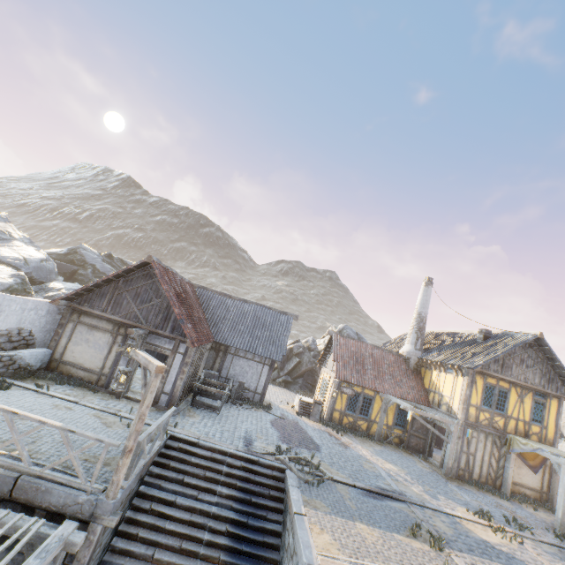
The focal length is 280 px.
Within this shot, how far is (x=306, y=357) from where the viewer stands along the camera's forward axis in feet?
90.6

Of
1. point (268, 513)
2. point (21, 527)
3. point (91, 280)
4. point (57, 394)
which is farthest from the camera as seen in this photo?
point (91, 280)

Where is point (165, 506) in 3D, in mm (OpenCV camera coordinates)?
(-3461, 6622, 8359)

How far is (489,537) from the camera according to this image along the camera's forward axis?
995cm

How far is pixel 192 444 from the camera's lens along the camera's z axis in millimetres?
10086

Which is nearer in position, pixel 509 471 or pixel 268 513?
pixel 268 513

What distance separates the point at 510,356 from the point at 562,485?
19.8 feet

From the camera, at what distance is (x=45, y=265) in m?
21.8

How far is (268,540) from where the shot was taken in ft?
27.2

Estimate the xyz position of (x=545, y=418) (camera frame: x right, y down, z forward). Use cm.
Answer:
(1496, 772, 1609)

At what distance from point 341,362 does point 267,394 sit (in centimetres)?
629

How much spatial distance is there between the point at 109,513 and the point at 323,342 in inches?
929

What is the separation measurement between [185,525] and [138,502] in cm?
153

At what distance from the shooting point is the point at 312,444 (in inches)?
534

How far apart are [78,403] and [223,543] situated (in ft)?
22.3

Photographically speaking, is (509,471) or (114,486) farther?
(509,471)

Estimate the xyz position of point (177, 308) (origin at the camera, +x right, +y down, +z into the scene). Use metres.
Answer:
(-4.48, 1.11, 12.09)

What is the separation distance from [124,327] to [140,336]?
3.53 ft

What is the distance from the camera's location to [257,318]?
19094 millimetres

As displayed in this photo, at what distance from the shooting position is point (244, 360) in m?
17.8

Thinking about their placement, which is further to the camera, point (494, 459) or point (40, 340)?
point (494, 459)

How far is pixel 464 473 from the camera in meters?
15.2

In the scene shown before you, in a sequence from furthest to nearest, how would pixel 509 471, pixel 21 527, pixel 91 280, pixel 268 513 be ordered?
1. pixel 91 280
2. pixel 509 471
3. pixel 268 513
4. pixel 21 527
